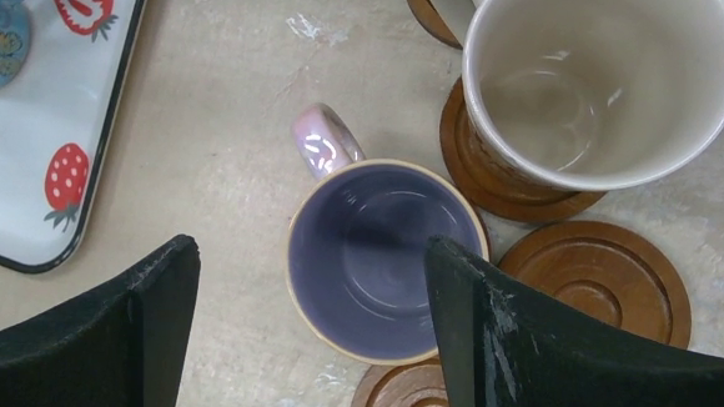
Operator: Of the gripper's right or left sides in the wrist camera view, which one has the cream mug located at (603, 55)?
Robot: right
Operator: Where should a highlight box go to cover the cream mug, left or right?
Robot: right
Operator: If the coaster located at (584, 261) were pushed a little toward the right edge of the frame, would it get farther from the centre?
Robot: yes
